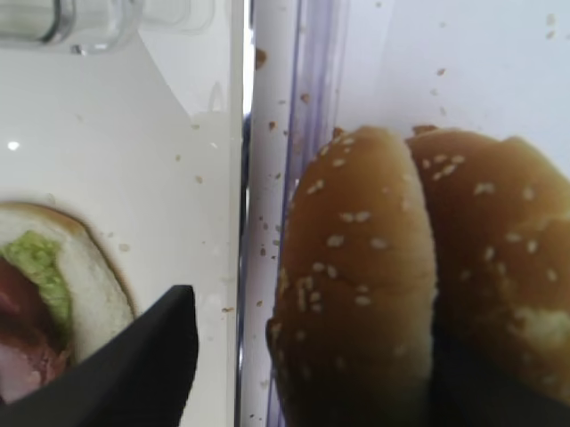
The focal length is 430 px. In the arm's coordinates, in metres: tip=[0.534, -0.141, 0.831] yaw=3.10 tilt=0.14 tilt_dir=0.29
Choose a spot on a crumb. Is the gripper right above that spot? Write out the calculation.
Crumb: pixel (260, 53)
Where the gripper would land: (304, 224)
Error right in the picture ≈ -0.018 m
Error up in the picture ≈ 0.063 m
Picture right, in the arm's axes = (cos(yaw), sin(yaw)) = (cos(3.10), sin(3.10)) = (-0.999, 0.042)
Picture up, in the arm's axes = (-sin(yaw), cos(yaw)) = (-0.042, -0.999)
Move = error right × picture right + error up × picture up = -0.018 × (-0.999, 0.042) + 0.063 × (-0.042, -0.999) = (0.015, -0.064) m
New position = tip + move = (0.534, -0.141) + (0.015, -0.064) = (0.549, -0.205) m
Distance to move = √(0.015² + (-0.064)²) = 0.066 m
Lined up (within 0.02 m)? 0.066 ≥ 0.02, so no
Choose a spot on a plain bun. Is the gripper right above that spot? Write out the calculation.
Plain bun: pixel (497, 199)
Where the gripper would land: (304, 224)
Error right in the picture ≈ 0.045 m
Error up in the picture ≈ 0.041 m
Picture right, in the arm's axes = (cos(yaw), sin(yaw)) = (cos(3.10), sin(3.10)) = (-0.999, 0.042)
Picture up, in the arm's axes = (-sin(yaw), cos(yaw)) = (-0.042, -0.999)
Move = error right × picture right + error up × picture up = 0.045 × (-0.999, 0.042) + 0.041 × (-0.042, -0.999) = (-0.047, -0.039) m
New position = tip + move = (0.534, -0.141) + (-0.047, -0.039) = (0.487, -0.180) m
Distance to move = √((-0.047)² + (-0.039)²) = 0.061 m
Lined up (within 0.02 m)? 0.061 ≥ 0.02, so no
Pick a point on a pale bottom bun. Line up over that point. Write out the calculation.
Pale bottom bun: pixel (101, 310)
Where the gripper would land: (304, 224)
Error right in the picture ≈ -0.080 m
Error up in the picture ≈ -0.035 m
Picture right, in the arm's axes = (cos(yaw), sin(yaw)) = (cos(3.10), sin(3.10)) = (-0.999, 0.042)
Picture up, in the arm's axes = (-sin(yaw), cos(yaw)) = (-0.042, -0.999)
Move = error right × picture right + error up × picture up = -0.080 × (-0.999, 0.042) + (-0.035) × (-0.042, -0.999) = (0.081, 0.032) m
New position = tip + move = (0.534, -0.141) + (0.081, 0.032) = (0.615, -0.109) m
Distance to move = √(0.081² + 0.032²) = 0.087 m
Lined up before the move (within 0.02 m)? 0.087 ≥ 0.02, so no
